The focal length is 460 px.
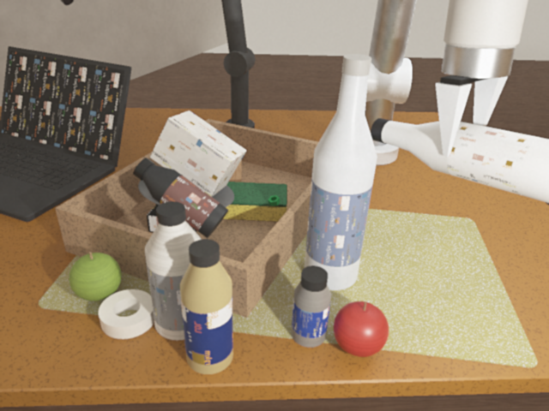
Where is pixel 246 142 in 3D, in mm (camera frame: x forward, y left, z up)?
(926, 56, 127)

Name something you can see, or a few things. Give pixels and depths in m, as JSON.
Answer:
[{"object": "bottle", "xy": [342, 181], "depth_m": 0.540}, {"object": "sponge", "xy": [256, 201], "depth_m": 0.746}]

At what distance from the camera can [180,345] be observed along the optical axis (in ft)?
1.758

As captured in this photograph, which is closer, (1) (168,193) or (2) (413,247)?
(1) (168,193)

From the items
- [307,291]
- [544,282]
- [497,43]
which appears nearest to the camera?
[497,43]

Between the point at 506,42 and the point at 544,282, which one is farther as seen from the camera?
the point at 544,282

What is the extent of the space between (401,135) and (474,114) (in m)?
0.083

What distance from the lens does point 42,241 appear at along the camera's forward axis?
2.297 ft

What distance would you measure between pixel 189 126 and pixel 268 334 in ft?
1.083

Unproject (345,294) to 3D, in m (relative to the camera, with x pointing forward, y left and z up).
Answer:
(0.619, -0.095, -0.119)

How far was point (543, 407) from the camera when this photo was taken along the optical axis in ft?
4.357

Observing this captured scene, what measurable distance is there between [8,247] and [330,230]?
47.9cm

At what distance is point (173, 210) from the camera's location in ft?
1.579

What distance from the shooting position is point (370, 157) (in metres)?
0.537

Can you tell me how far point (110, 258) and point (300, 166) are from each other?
0.430 m

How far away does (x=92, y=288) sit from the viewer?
22.05 inches

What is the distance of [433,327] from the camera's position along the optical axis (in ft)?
1.878

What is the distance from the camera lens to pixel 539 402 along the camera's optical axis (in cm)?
134.0
